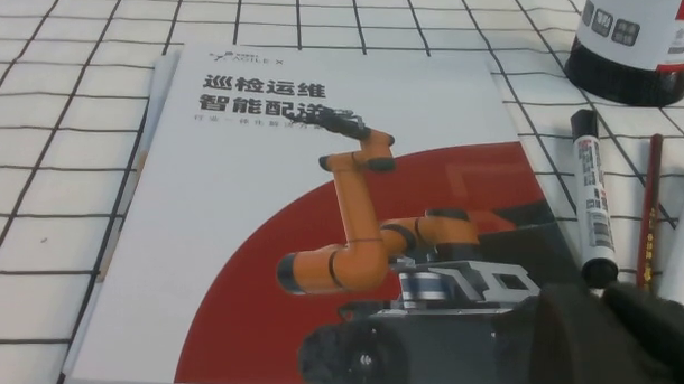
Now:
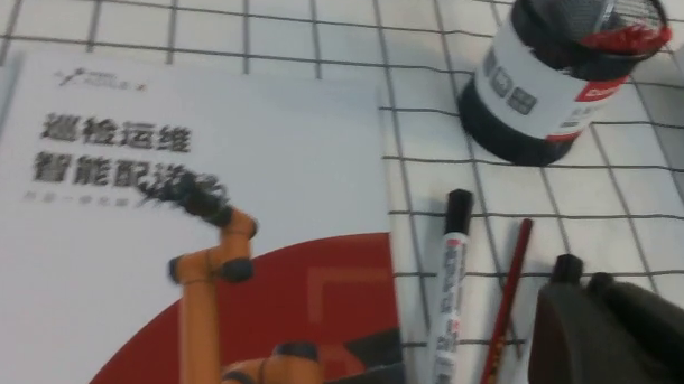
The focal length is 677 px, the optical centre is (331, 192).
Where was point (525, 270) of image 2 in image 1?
[663, 172]
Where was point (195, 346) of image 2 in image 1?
[351, 210]
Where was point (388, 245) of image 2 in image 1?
[521, 150]
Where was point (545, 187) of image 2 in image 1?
[668, 120]
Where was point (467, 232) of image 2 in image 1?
[596, 136]
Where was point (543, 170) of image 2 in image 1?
[662, 110]
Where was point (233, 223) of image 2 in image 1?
[372, 137]
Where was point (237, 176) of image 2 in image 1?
[369, 110]
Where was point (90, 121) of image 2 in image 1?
[241, 79]
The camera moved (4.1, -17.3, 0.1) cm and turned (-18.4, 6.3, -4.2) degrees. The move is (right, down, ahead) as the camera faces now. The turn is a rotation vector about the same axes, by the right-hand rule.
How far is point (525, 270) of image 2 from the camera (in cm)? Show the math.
Same point in image 1: (663, 172)
Lens distortion: small
Corrected for the turn = (663, 172) rotated by (18.4, -6.3, 4.2) degrees = (599, -26)
Disparity in y = -26 - 270 = -296 px
Pixels from centre = -26 - 192 = -218 px
Depth = (focal length * move down - pixels from centre * move ahead) / disparity = (677 * (-17.3) - (-218) * 0.1) / (-296) = (-11712.1 - (-21.8)) / (-296) = -11690.3 / (-296) = 39.5 cm
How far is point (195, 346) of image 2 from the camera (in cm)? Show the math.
Same point in image 1: (351, 210)
Lens distortion: small
Corrected for the turn = (351, 210) rotated by (18.4, -6.3, 4.2) degrees = (282, -15)
Disparity in y = -15 - 346 = -361 px
Pixels from centre = -15 - 192 = -207 px
Depth = (focal length * move down - pixels from centre * move ahead) / disparity = (677 * (-17.3) - (-207) * 0.1) / (-361) = (-11712.1 - (-20.7)) / (-361) = -11691.4 / (-361) = 32.4 cm
